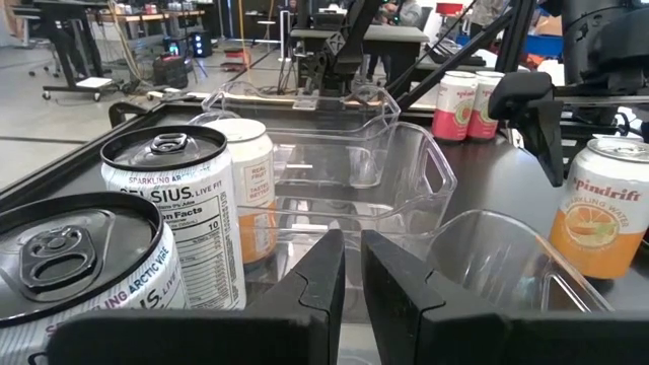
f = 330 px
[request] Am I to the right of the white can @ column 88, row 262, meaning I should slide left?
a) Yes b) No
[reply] a)
